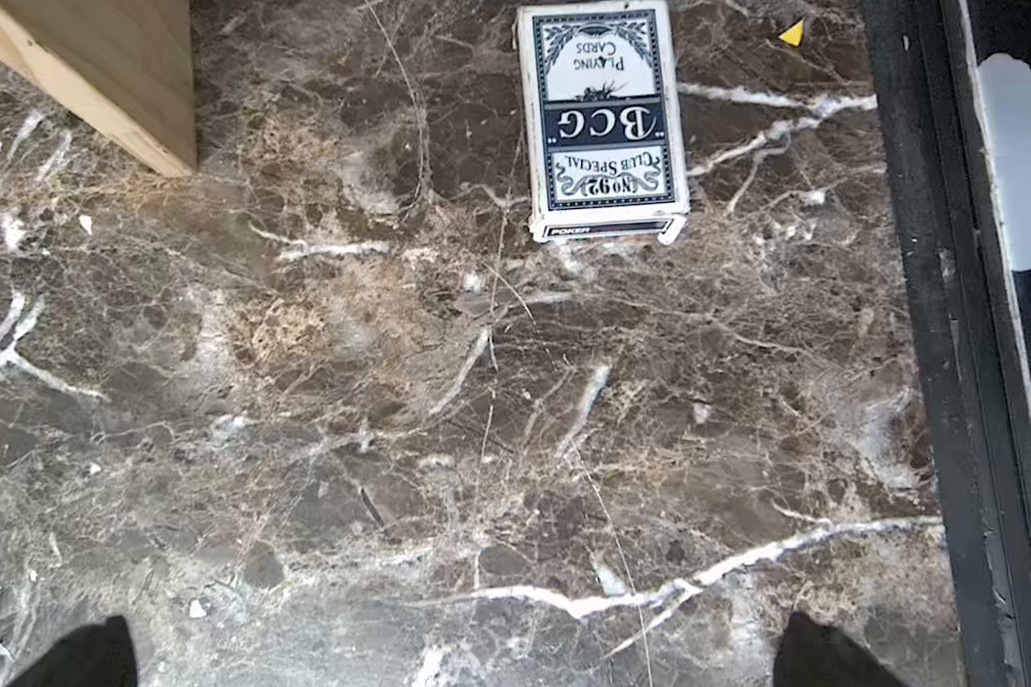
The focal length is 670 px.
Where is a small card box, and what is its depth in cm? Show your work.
Position in the image: (598, 51)
Edge pixels: (595, 3), (611, 235)
Size in the image = sqrt((611 - 595)^2 + (235 - 3)^2) = 233 px
Physical size ≈ 9.5 cm
Distance = focal length * physical size / size in the image = 670 * 9.5 / 233 = 27.3 cm
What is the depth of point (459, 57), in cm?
30.6
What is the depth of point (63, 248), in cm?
28.9
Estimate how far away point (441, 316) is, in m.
0.291
